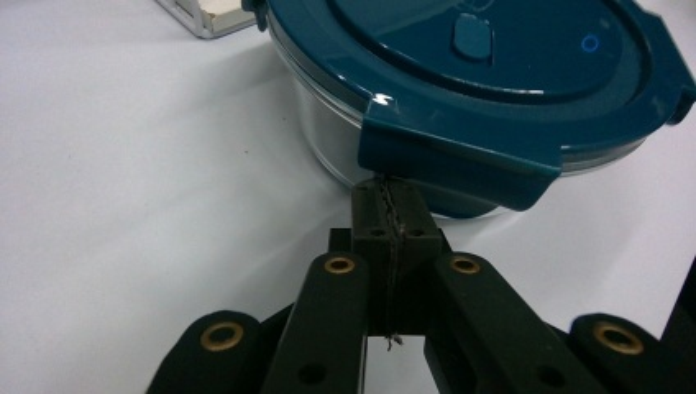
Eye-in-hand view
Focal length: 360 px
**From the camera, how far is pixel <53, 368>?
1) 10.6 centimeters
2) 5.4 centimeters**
1)

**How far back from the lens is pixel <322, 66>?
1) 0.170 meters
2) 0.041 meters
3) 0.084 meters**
3)

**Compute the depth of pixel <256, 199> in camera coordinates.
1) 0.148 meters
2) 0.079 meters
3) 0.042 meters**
1)

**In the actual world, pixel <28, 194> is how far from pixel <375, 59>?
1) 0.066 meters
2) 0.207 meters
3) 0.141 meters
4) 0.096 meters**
3)

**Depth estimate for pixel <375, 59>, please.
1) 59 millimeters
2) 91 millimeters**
2)

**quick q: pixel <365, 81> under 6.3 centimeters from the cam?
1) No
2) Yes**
1)

